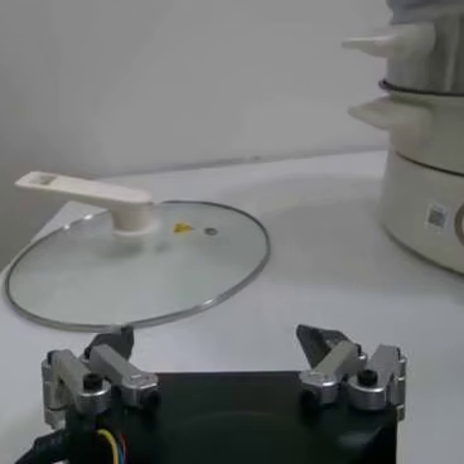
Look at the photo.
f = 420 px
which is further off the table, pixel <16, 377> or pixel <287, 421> Pixel <287, 421>
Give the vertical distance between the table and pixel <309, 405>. 102 mm
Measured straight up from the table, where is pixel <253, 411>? 104 mm
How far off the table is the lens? 206 mm
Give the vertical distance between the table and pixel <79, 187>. 81 mm
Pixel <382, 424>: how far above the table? 102 mm
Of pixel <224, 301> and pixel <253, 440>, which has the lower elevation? Pixel <224, 301>
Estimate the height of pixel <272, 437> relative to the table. 106 mm
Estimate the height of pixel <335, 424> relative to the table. 103 mm
